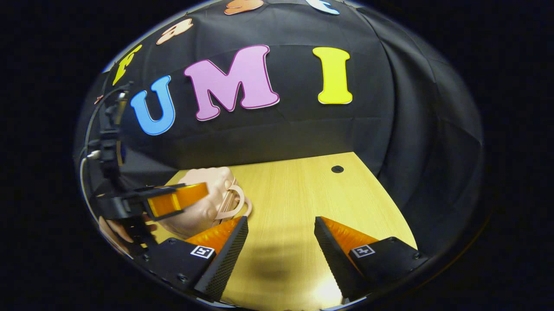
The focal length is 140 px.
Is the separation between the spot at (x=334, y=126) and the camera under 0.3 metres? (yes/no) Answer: No.
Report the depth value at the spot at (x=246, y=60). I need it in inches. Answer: Looks like 15.1 inches.
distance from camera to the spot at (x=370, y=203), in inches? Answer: About 14.6 inches from the camera.
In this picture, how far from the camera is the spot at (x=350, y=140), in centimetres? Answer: Roughly 62.4 centimetres.
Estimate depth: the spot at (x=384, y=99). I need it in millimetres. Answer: About 482 millimetres from the camera.
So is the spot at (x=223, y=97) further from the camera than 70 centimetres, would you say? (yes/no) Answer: No.
